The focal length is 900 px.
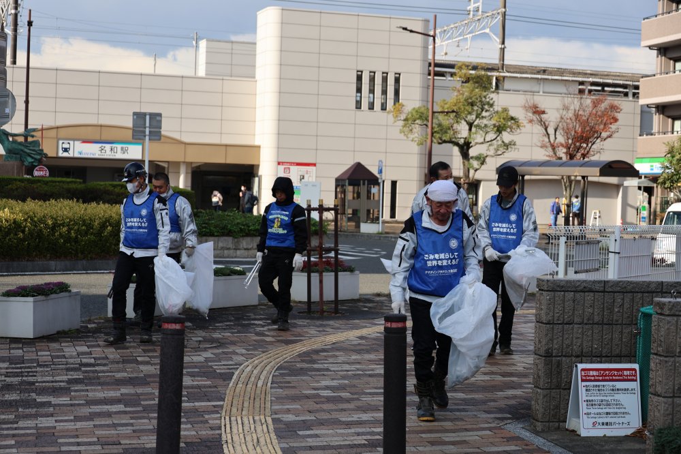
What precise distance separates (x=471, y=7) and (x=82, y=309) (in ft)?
161

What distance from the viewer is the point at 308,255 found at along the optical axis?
12.1m

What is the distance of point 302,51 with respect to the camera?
1923 inches

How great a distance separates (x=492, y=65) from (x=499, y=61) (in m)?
2.38

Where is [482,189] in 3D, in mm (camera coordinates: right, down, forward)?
(8469, -2254, 53719)

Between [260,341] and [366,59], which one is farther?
[366,59]

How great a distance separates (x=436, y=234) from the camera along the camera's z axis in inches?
250

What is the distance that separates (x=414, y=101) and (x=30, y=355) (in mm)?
43337

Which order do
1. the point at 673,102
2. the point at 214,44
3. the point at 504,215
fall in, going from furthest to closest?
the point at 214,44
the point at 673,102
the point at 504,215

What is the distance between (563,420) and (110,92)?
46118 millimetres

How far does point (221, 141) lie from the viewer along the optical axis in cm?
5025

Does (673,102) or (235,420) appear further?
(673,102)

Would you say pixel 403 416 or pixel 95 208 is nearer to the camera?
pixel 403 416

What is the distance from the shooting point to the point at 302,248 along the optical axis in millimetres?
10484

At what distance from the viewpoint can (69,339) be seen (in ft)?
30.9

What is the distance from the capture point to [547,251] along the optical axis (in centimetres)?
1100

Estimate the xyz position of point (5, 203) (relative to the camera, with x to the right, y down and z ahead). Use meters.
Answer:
(-6.29, -0.44, 16.89)

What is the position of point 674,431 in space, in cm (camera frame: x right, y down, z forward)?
(178, 109, 481)

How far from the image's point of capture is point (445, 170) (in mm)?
8523

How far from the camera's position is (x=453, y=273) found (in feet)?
20.9

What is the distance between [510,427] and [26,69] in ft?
151

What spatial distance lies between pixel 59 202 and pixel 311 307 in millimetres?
8217

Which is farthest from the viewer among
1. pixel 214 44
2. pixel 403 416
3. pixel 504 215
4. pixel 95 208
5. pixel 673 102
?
pixel 214 44
